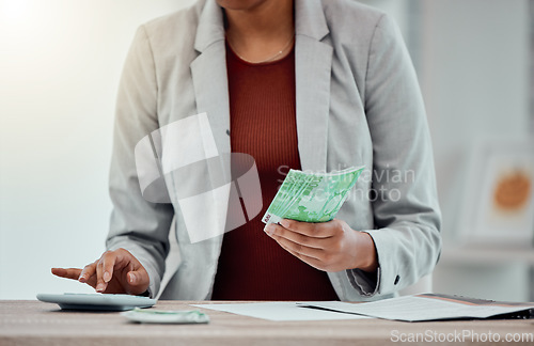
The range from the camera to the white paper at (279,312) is 120.7 cm.
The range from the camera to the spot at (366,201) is 163.8 cm.
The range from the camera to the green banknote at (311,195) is 122.1 cm.
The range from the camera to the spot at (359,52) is 166.9 cm.
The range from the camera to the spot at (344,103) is 166.3 cm.
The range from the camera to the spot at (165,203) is 171.7 cm.
